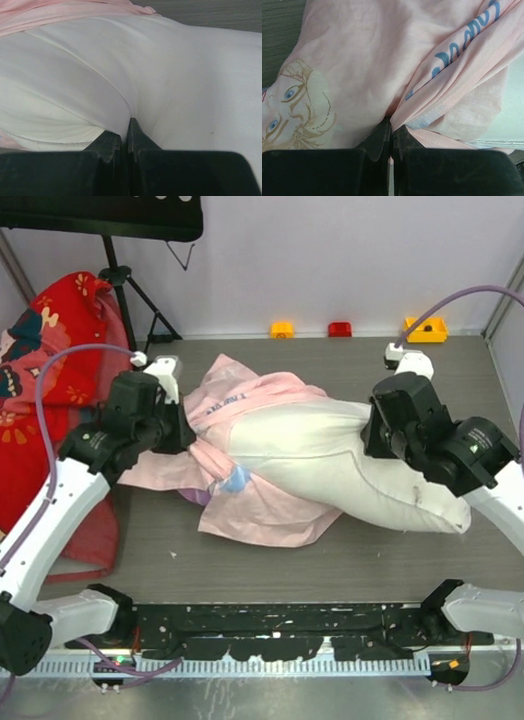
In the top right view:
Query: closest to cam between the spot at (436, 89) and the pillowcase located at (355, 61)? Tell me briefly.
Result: The spot at (436, 89).
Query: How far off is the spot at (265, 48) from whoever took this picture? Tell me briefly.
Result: Approximately 12.2 inches.
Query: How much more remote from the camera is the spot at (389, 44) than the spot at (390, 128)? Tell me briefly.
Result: It's 1.4 inches farther away.
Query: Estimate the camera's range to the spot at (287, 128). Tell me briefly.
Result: 5.9 inches from the camera.
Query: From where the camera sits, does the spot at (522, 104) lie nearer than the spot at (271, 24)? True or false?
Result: true
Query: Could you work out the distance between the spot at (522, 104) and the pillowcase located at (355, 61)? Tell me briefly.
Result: They're about 6.2 inches apart.
